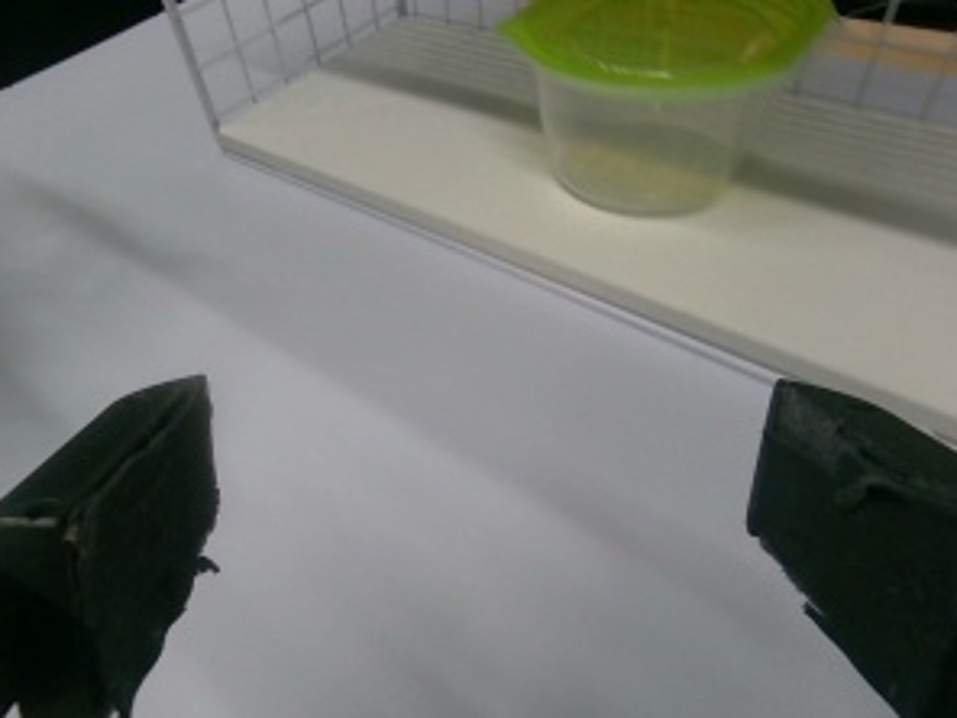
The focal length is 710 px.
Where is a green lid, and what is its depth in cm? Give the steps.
Pixel: (654, 43)
Opposite edges: (515, 43), (809, 43)
Apparent size = 809 - 515 = 294 px
True size ≈ 9.5 cm
Depth = focal length * true size / apparent size = 710 * 9.5 / 294 = 22.9 cm
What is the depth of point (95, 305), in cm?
30.6
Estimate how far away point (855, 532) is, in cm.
7.6
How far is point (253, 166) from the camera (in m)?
0.364
